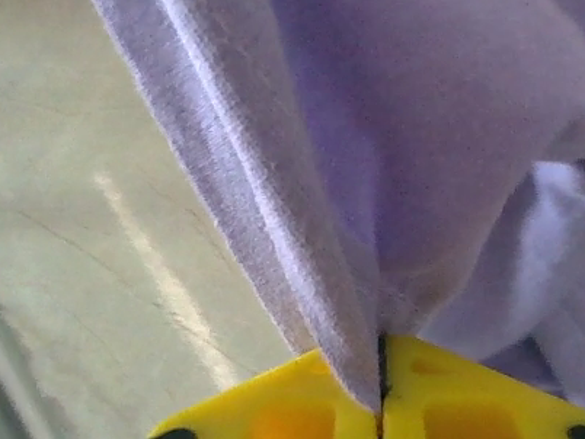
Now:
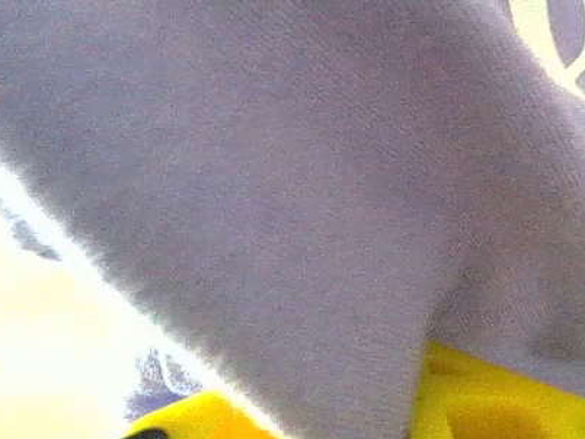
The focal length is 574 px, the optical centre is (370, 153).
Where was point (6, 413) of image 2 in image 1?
[54, 203]
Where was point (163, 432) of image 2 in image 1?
on the gripper
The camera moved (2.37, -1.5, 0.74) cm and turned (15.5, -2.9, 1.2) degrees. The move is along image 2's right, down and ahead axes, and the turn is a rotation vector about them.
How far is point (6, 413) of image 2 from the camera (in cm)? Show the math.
In image 1: (54, 203)
Lens distortion: small
With the camera's turn undone = (54, 203) rotated by (-15.5, 2.9, -1.2) degrees = (75, 370)
Parallax in x = 75 − 6 = 69 px
Pixels from centre = 75 − 370 = -295 px
Depth = (focal length × move right − pixels from centre × move ahead) / parallax = (574 × 2.37 − (-295) × 0.74) / 69 = (1360.38 − (-218.3)) / 69 = 1578.68 / 69 = 22.9 cm
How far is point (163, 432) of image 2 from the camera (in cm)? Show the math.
In image 1: it moves with the camera, so can't triangulate
Depth by eye ≈ 6.4 cm
